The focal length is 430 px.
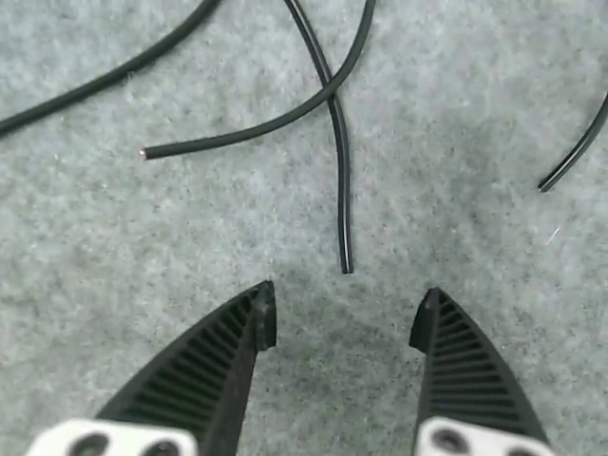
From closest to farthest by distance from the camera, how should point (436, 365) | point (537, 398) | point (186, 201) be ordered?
point (436, 365) → point (186, 201) → point (537, 398)

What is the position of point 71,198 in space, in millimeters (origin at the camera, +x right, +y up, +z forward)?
(-72, 9, 129)

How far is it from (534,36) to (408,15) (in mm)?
52

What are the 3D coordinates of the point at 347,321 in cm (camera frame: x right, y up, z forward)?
(1.1, -3.1, 14.4)

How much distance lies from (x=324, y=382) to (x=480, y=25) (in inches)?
5.53

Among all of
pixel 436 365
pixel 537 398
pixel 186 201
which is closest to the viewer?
pixel 436 365

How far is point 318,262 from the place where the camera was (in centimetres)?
14.3

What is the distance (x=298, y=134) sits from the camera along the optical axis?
5.67 inches

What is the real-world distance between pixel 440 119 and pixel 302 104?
5.2cm

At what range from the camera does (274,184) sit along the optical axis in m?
0.14

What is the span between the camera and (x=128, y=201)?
132 mm

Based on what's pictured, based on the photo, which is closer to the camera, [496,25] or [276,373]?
[276,373]

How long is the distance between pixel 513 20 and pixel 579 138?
5.2 cm

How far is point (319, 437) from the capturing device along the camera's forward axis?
0.14 m

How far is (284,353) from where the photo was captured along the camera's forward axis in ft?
0.46

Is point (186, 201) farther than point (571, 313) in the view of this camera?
No

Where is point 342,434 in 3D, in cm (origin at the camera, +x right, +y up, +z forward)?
(1.0, -6.8, 14.1)

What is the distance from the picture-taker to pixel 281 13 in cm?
14.5

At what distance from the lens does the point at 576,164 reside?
0.17 metres

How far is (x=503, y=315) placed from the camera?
6.14 inches

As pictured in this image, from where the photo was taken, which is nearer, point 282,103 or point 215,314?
point 215,314
